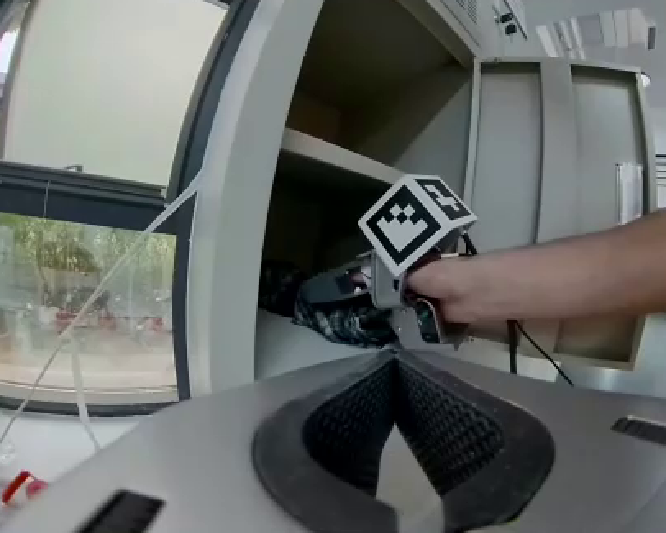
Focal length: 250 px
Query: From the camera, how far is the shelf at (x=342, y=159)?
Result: Approximately 25.1 cm
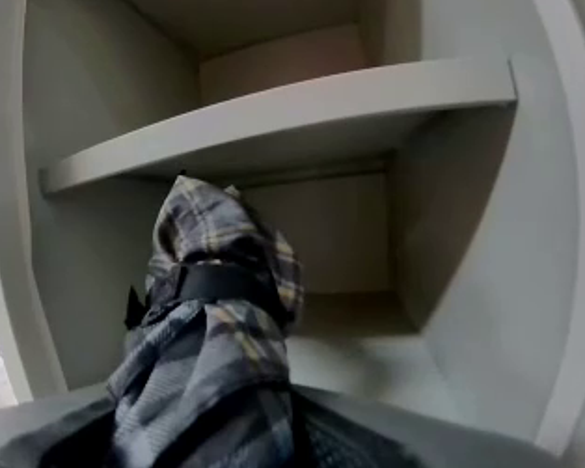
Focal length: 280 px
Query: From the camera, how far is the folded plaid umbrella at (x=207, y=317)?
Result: Approximately 9.1 cm
